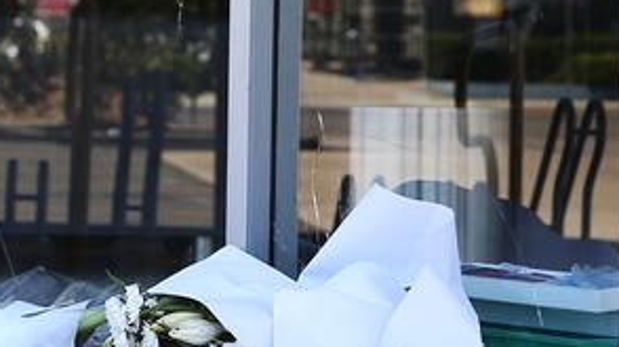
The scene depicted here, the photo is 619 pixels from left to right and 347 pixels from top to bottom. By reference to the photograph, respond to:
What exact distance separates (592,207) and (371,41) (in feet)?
15.4

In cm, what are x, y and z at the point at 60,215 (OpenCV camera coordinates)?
(-114, 19, 814)

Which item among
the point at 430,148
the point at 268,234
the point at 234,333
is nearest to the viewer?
the point at 234,333

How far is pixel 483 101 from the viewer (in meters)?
10.9

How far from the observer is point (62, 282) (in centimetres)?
618

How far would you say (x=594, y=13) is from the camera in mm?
12274

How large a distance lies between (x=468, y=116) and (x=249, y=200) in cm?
207

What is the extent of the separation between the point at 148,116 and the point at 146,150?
394 millimetres

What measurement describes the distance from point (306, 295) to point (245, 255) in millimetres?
554

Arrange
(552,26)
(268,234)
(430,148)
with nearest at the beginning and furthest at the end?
(268,234) < (430,148) < (552,26)

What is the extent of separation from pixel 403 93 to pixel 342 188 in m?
5.97

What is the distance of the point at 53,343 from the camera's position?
5.04m

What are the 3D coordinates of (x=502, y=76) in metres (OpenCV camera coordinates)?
(1.22, -0.61, 11.50)

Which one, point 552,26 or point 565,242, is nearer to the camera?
point 565,242

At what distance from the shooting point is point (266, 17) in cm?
542

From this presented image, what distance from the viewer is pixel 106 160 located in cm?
875

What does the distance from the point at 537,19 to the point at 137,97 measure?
3.76 metres

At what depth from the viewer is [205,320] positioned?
4.71 m

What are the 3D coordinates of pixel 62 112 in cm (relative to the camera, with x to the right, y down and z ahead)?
(-125, -31, 903)

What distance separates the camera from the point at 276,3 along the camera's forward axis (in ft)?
17.9

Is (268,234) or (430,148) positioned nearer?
(268,234)

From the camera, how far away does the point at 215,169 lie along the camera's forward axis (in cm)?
891
